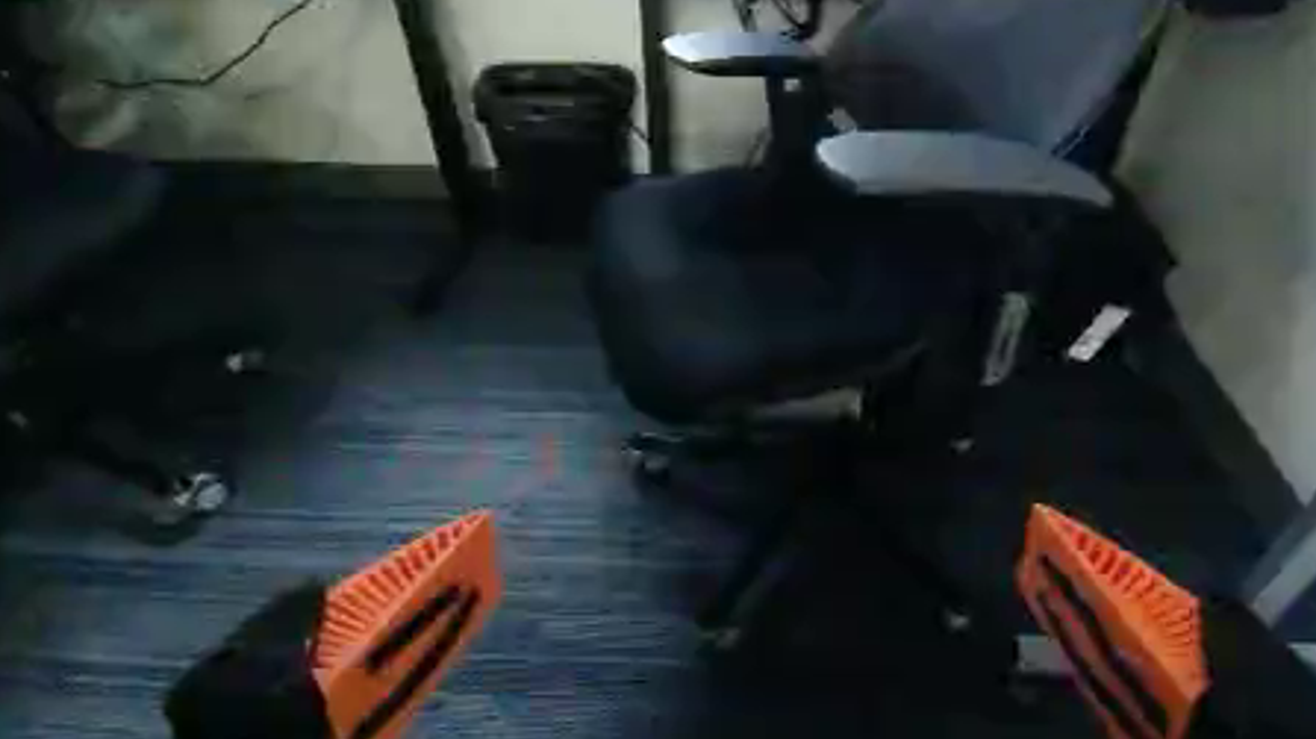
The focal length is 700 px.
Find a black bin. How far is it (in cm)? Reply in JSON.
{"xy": [557, 119], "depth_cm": 162.5}
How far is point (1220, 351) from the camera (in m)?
1.369
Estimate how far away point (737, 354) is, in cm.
72.5
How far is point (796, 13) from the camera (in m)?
1.606
